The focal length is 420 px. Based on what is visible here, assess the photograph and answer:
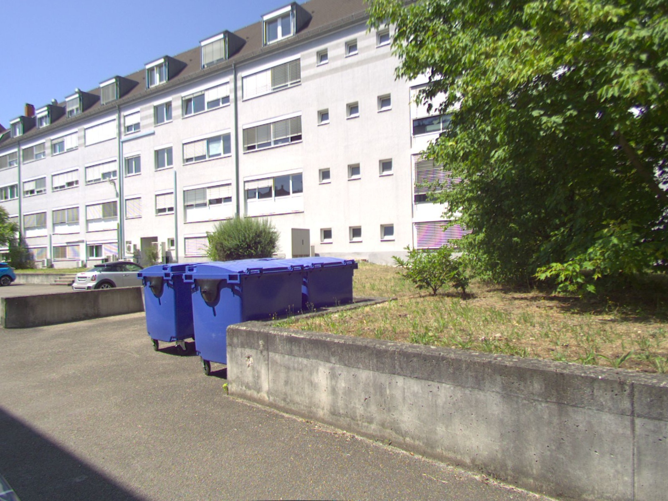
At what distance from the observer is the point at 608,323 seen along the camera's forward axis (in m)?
4.03

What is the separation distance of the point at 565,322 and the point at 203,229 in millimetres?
24348

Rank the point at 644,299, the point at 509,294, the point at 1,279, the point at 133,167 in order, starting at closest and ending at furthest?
1. the point at 644,299
2. the point at 509,294
3. the point at 1,279
4. the point at 133,167

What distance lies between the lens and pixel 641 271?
4.24 metres

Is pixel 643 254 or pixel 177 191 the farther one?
pixel 177 191

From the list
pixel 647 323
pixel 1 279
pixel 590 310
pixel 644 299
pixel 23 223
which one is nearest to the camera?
pixel 647 323

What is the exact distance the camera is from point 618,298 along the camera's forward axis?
569cm

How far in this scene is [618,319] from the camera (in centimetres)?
423

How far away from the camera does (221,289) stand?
4.54 meters

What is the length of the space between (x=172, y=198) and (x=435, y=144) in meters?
25.2

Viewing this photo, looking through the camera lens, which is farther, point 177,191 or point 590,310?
point 177,191

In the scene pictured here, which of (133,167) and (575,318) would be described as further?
(133,167)

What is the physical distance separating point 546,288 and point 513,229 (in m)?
1.27

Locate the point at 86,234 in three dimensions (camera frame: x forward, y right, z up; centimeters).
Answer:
(3233, -2013, 125)

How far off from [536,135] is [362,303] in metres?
3.03

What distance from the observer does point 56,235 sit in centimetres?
3470

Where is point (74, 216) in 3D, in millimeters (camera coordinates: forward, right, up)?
(36823, -24072, 3068)

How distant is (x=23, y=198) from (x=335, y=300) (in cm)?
4356

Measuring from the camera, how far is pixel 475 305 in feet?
16.8

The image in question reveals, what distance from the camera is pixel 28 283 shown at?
26.2 metres

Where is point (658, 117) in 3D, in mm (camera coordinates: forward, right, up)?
(3915, 2849, 1141)

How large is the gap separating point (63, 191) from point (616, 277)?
1559 inches

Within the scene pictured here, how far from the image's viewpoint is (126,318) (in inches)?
385
